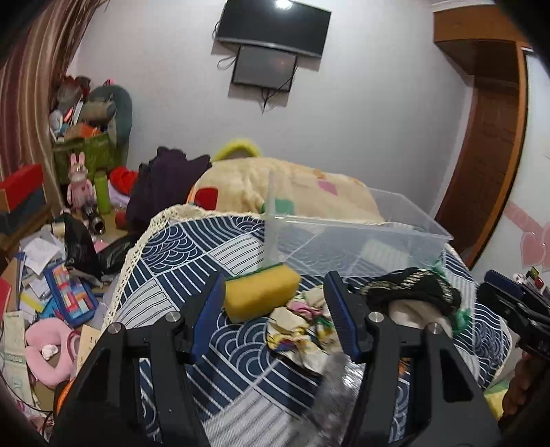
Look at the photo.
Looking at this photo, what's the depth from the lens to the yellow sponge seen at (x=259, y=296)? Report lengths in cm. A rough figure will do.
16 cm
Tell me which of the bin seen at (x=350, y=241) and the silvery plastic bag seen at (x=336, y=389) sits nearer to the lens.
the silvery plastic bag
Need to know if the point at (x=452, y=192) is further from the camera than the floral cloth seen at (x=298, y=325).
yes
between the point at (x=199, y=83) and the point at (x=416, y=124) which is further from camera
the point at (x=416, y=124)
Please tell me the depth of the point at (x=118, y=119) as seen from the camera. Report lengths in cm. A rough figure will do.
103 cm
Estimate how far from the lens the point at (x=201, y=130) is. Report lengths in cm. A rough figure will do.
133 cm
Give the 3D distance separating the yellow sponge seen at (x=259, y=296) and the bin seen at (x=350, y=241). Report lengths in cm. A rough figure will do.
11 cm
